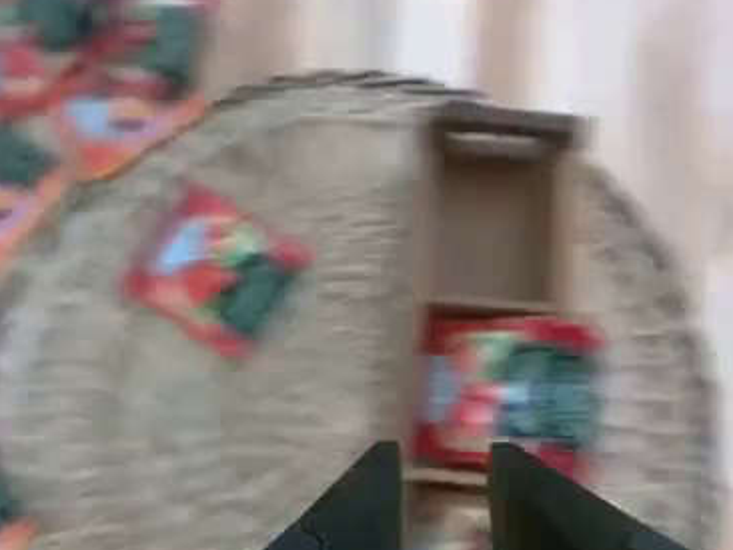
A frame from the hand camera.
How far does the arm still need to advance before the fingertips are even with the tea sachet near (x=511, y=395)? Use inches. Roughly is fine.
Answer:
about 6 in
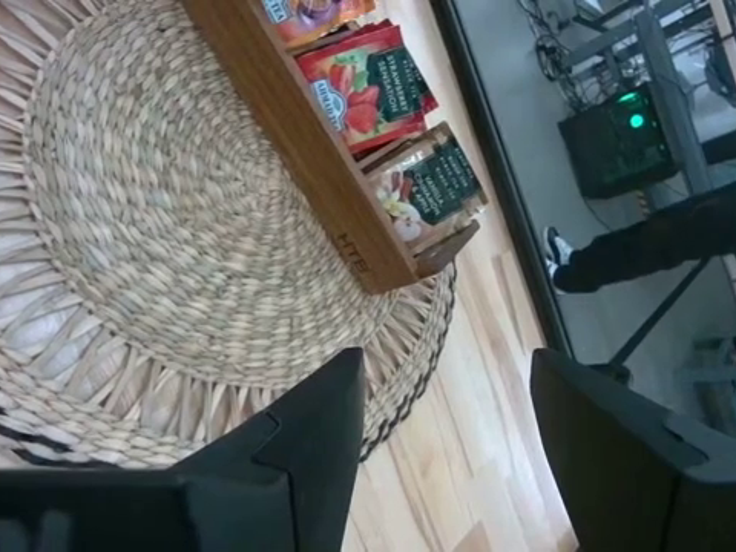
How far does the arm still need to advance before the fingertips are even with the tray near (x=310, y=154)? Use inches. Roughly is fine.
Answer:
about 9 in
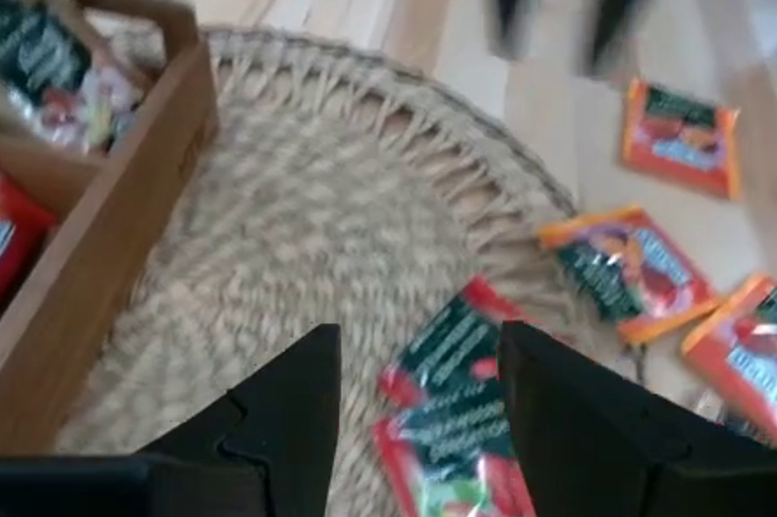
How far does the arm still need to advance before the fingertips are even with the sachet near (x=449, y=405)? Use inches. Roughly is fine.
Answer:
about 3 in
